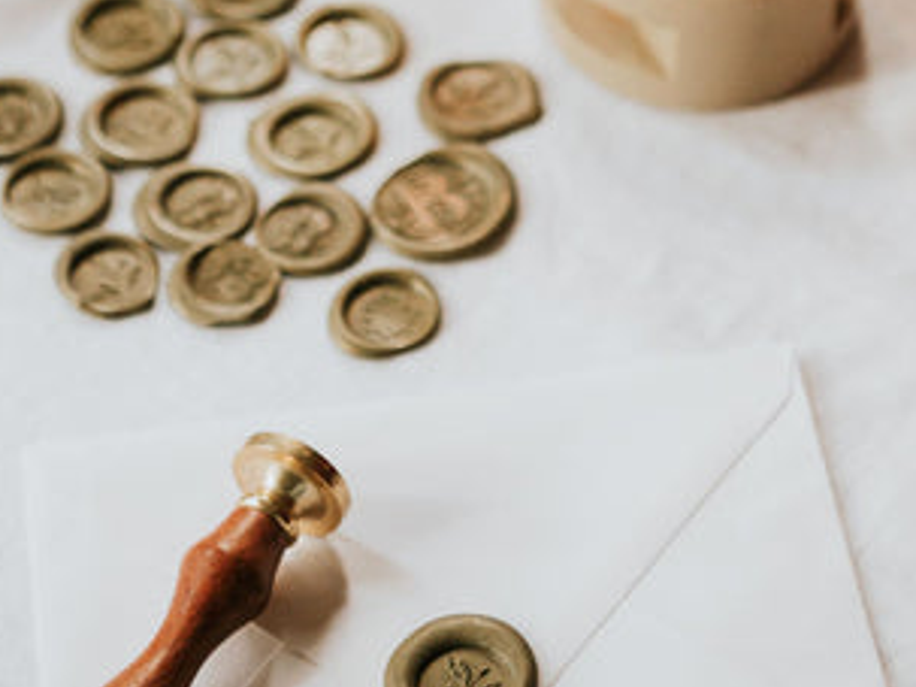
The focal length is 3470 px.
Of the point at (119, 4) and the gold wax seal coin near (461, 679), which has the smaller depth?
The gold wax seal coin near (461, 679).
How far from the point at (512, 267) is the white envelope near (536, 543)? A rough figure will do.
Around 8 cm.
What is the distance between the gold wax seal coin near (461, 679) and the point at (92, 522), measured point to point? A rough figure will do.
Around 9 cm.
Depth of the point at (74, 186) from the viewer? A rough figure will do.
Around 78 cm.
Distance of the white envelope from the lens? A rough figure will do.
Around 72 cm.
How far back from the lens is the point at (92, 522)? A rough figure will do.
Around 72 cm.
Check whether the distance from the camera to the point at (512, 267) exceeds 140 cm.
No.
